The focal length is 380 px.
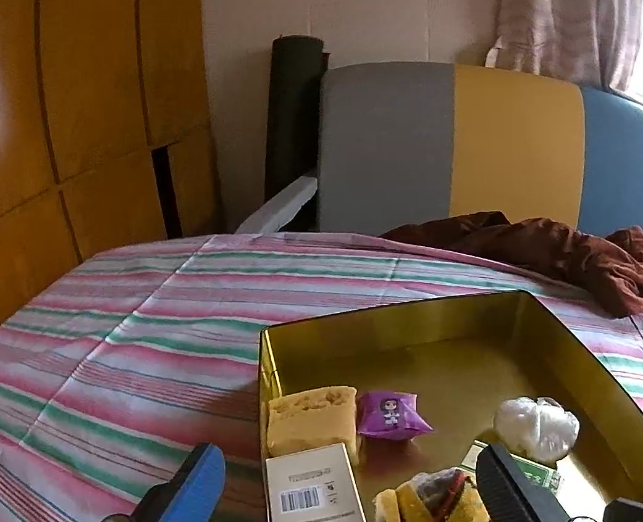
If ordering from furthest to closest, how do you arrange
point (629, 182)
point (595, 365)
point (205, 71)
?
point (205, 71)
point (629, 182)
point (595, 365)

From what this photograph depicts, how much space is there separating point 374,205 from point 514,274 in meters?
0.610

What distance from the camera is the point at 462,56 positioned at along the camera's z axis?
42.60 inches

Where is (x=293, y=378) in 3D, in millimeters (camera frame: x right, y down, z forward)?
(-27, 109, 343)

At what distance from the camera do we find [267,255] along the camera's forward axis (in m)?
0.599

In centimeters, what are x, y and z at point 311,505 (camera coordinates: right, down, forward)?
(-0.7, 12.7, 17.0)

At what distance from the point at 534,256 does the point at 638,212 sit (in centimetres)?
70.4

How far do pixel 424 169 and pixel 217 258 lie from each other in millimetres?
641

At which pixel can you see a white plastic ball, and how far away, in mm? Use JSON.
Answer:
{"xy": [537, 426], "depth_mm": 223}

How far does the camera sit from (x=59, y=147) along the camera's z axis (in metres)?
0.724

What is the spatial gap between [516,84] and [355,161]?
518 millimetres

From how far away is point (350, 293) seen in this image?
475 mm

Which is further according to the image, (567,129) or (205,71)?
(205,71)

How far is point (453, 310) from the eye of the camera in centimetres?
35.6

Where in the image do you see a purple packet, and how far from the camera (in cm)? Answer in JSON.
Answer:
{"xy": [391, 413], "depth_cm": 25.4}

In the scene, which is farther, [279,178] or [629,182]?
[279,178]

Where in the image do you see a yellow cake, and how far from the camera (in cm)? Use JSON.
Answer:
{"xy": [310, 416], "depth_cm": 25.5}

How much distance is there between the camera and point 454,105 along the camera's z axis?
943mm

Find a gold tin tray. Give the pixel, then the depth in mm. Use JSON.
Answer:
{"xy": [569, 341], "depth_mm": 286}

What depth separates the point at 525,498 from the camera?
0.228 ft

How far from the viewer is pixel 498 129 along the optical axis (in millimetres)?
916

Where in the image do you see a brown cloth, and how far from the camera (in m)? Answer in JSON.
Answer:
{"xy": [553, 256], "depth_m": 0.475}
